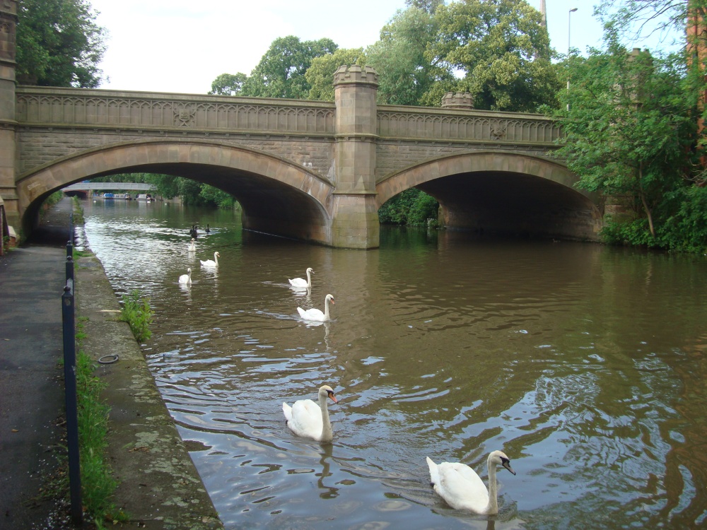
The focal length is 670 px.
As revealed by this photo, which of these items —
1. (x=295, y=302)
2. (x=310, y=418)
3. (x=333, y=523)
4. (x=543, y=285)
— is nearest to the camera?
(x=333, y=523)

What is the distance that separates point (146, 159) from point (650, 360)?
13898mm

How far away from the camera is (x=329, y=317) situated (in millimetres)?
10000

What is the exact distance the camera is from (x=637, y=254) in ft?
65.4

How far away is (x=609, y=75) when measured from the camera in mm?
19141

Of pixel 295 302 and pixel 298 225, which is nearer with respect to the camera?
pixel 295 302

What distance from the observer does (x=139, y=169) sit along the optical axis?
20484 millimetres

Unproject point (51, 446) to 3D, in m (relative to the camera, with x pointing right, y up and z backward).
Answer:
(-1.77, -1.07, -3.93)

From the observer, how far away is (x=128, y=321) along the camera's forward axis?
7.84 meters

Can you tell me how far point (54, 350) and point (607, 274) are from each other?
499 inches

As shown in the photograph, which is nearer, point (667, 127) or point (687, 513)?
point (687, 513)

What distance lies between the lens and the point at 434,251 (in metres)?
21.2

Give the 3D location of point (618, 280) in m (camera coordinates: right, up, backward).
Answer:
(5.70, -0.34, -14.35)

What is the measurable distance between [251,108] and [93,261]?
7.09 meters

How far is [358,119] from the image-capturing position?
19.4 m

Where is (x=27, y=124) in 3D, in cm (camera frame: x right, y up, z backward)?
(-808, 349, -1655)

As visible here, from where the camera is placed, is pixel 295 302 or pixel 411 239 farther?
pixel 411 239

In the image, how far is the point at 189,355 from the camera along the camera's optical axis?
787cm

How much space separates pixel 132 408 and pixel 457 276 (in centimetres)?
1097

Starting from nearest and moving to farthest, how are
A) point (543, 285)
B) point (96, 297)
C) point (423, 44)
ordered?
point (96, 297) < point (543, 285) < point (423, 44)

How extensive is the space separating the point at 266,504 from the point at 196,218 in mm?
40159

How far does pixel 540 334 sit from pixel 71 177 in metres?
12.8

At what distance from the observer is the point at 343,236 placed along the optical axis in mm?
19953
